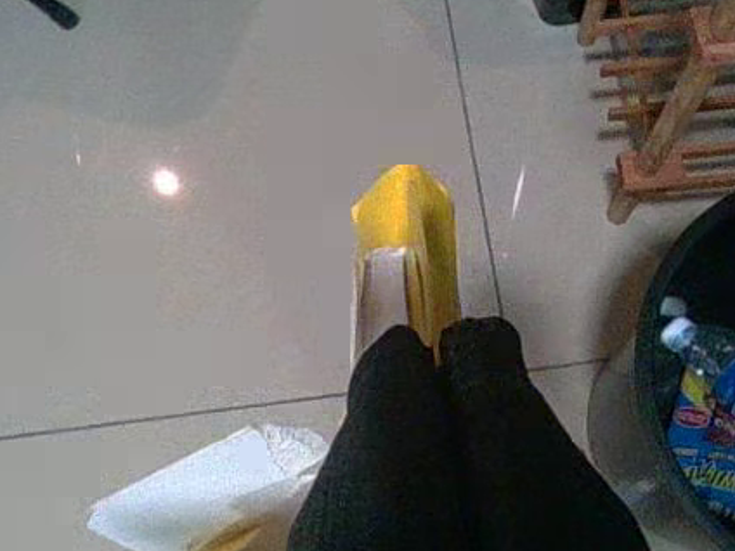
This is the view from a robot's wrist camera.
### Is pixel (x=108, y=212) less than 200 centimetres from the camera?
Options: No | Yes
Yes

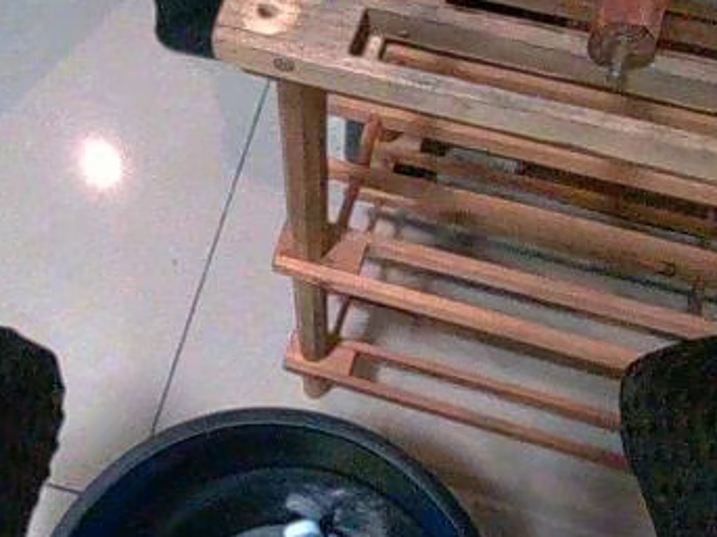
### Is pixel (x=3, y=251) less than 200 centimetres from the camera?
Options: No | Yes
Yes

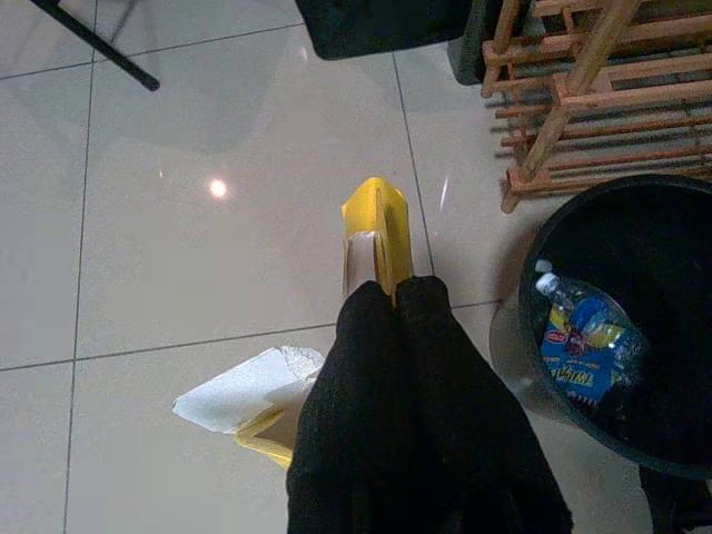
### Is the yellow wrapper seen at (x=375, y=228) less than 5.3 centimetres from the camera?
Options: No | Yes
No

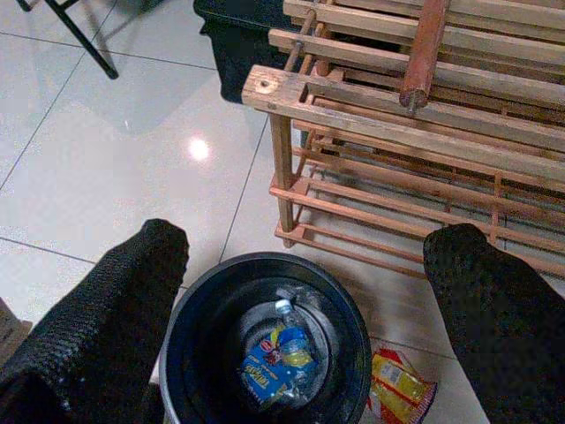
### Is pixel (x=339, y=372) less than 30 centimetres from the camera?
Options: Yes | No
No

